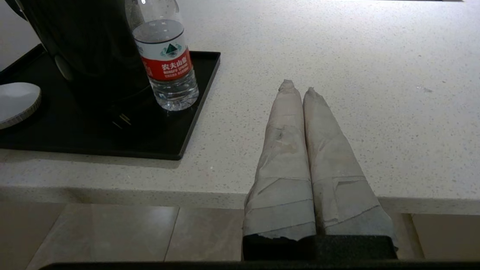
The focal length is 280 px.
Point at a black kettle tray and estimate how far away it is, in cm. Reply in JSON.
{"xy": [62, 128], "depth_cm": 39.5}
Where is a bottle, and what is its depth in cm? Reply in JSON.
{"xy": [154, 20], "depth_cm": 33.1}
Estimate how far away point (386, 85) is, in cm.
47.8
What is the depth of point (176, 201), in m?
0.345
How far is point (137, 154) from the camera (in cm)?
36.0
